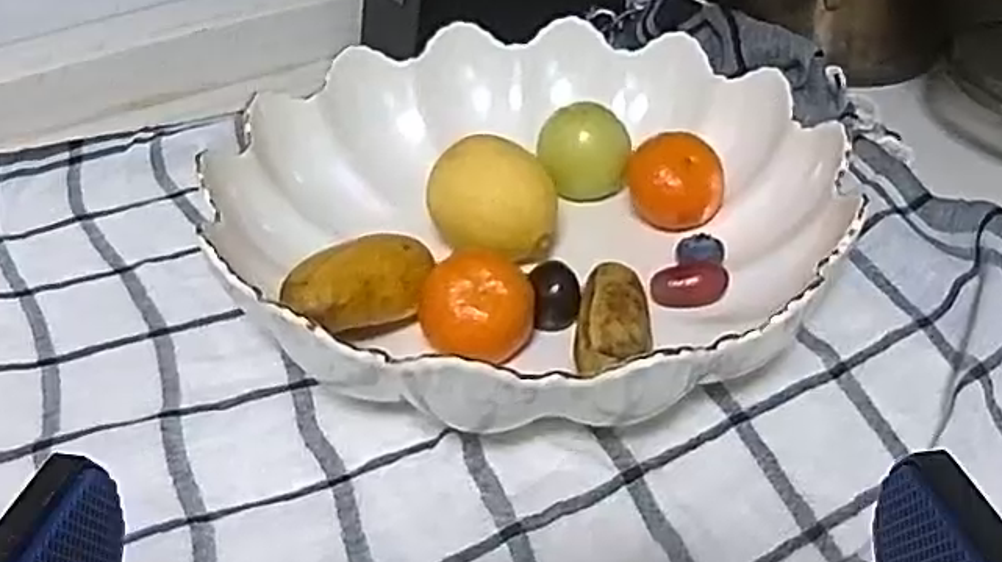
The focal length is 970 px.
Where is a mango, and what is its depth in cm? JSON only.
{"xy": [357, 283], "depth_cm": 37.2}
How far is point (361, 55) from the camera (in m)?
0.511
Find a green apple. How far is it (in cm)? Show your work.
Location: (583, 147)
Edges: (563, 107), (608, 197)
Size in pixels = √((608 − 563)² + (197 − 107)²) = 101 px
Actual size ≈ 5.1 cm
Distance from the camera = focal length × actual size ÷ size in pixels = 970 × 5.1 ÷ 101 = 49.0 cm
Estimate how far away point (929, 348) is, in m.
0.390
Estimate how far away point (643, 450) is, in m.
0.356
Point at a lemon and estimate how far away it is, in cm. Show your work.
Location: (491, 192)
Edges: (425, 186), (559, 209)
Size in pixels = √((559 − 425)² + (209 − 186)²) = 136 px
Actual size ≈ 6.1 cm
Distance from the camera = focal length × actual size ÷ size in pixels = 970 × 6.1 ÷ 136 = 43.5 cm
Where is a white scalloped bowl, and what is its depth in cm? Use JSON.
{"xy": [327, 111], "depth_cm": 49.5}
